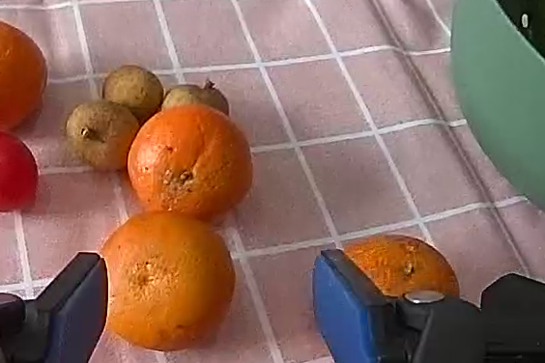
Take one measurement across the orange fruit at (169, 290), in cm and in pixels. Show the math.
Physical size ≈ 4.2 cm
Endpoints: (163, 213), (175, 348)
Apparent size = √((175 - 163)² + (348 - 213)²) = 136 px
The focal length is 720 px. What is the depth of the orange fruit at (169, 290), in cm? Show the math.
Depth = focal length × physical size / apparent size = 720 × 4.2 / 136 = 22.2 cm
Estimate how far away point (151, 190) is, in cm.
24.4
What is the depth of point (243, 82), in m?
0.321
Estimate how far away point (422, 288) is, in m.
0.220
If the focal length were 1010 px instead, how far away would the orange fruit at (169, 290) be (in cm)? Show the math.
Depth = focal length × physical size / apparent size = 1010 × 4.2 / 136 = 31.2 cm
